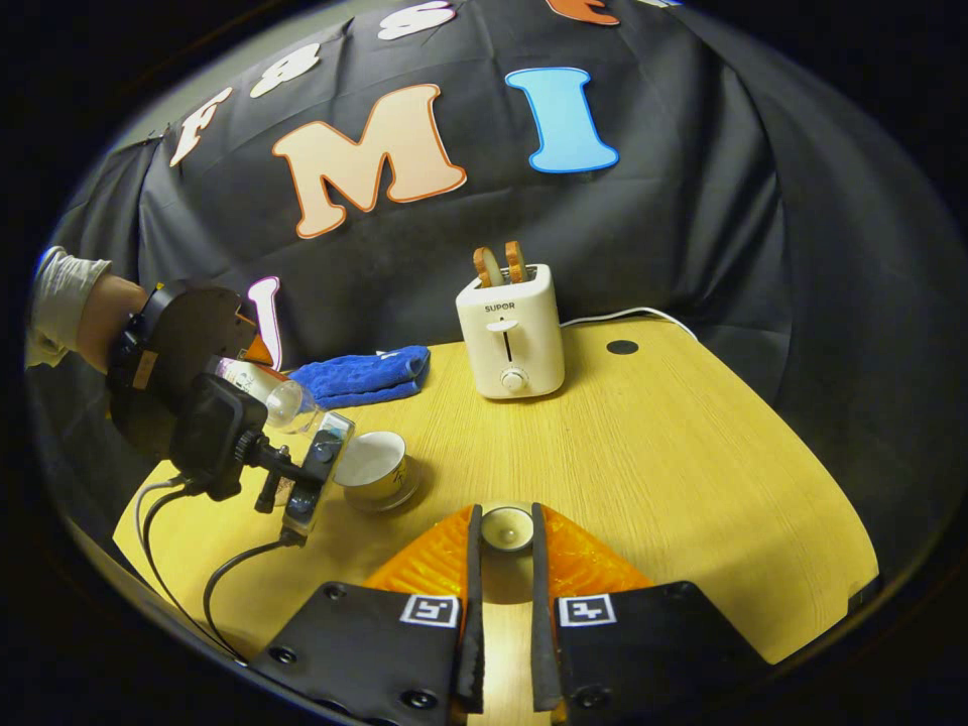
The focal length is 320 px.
Input: Based on the photo, is the white toaster too wide to grip with fingers that open to 2 inches? Reply YES or NO.
Output: YES.
Input: left or right: which way does the blue towel near (353, 379) go to reach the white toaster?
Output: right
Input: would the blue towel near (353, 379) travel farther from the camera or closer to it on its way to the white toaster?
Output: closer
